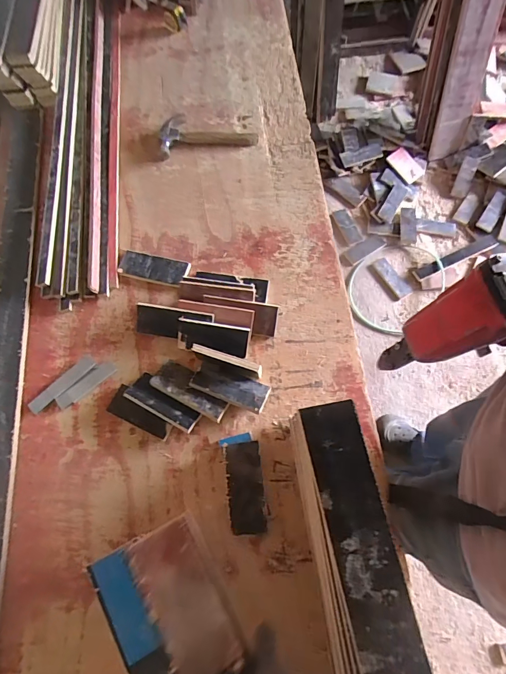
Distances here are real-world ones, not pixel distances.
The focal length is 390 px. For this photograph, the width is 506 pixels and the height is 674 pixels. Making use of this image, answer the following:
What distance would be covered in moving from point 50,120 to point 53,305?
1.619ft

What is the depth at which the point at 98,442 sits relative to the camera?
731mm

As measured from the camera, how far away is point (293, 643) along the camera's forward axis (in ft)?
2.04

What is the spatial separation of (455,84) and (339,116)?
1.830 feet

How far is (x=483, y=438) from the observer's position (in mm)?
440

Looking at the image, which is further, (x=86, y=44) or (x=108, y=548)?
(x=86, y=44)

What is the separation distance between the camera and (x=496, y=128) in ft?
6.59

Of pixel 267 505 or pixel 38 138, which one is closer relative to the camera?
pixel 267 505

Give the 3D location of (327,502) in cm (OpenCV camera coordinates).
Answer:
(10.0, 22.2, 51.9)

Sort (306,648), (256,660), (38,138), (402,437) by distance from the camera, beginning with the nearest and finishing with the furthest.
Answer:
1. (256,660)
2. (306,648)
3. (38,138)
4. (402,437)

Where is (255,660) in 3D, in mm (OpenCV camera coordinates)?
(3, 354, 422)

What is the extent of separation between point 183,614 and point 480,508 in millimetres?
337

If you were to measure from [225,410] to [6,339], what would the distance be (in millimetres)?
480

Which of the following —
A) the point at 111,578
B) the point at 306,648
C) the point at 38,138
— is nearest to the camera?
the point at 111,578

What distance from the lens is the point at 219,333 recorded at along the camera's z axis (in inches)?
31.48

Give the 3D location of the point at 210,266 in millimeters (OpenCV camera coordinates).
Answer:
(-96, -157, 863)

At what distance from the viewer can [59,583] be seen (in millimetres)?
658

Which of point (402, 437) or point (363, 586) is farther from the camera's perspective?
point (402, 437)

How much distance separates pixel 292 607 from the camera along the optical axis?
2.109 feet

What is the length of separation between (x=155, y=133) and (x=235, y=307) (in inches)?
20.55

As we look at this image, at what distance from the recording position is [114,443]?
0.73m

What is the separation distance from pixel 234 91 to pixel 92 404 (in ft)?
2.86

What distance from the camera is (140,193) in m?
0.93
